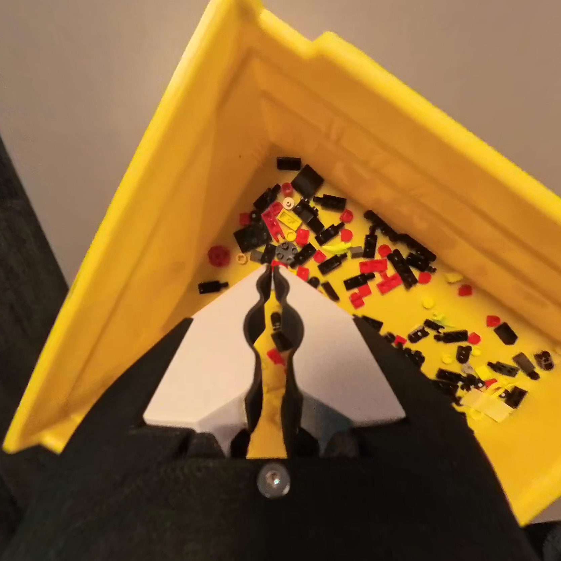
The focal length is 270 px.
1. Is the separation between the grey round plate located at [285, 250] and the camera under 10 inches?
Yes
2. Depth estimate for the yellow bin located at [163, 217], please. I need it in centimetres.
12.7 centimetres
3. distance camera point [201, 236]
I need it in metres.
0.178 metres
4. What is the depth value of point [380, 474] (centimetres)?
4.9 centimetres
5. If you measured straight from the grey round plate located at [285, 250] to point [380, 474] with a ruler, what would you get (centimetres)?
15.9 centimetres
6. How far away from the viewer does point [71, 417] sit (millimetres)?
145 millimetres
